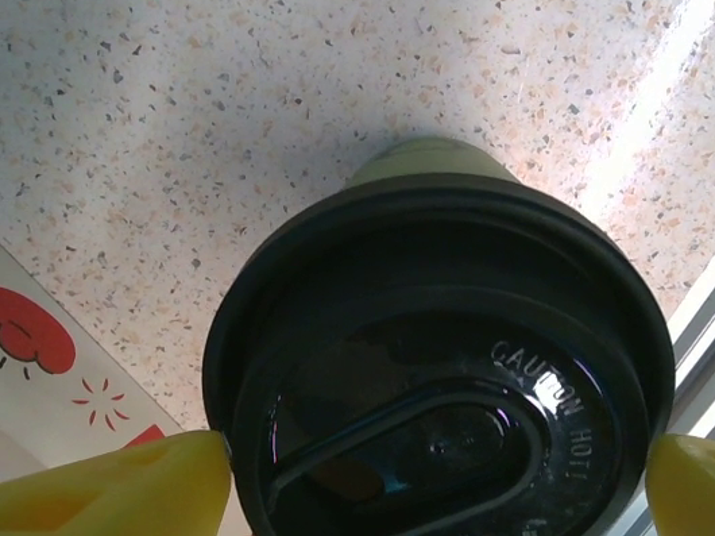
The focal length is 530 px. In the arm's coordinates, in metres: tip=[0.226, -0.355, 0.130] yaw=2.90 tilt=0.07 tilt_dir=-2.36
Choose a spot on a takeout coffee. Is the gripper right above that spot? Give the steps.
Takeout coffee: pixel (443, 415)
Where the gripper would land: (436, 458)
Gap right in the picture ≈ 0.001 m
Gap up in the picture ≈ 0.011 m
Picture right, in the arm's axes = (cos(yaw), sin(yaw)) = (cos(2.90), sin(2.90)) = (-0.971, 0.239)
Picture up, in the arm's axes = (-sin(yaw), cos(yaw)) = (-0.239, -0.971)
Move = gap right × picture right + gap up × picture up = 0.001 × (-0.971, 0.239) + 0.011 × (-0.239, -0.971) = (-0.004, -0.010) m
Target = tip + move = (0.226, -0.355) + (-0.004, -0.010) = (0.222, -0.365) m
Length of the move = √((-0.004)² + (-0.010)²) = 0.011 m
Lined up (within 0.02 m)? 0.011 < 0.02, so yes
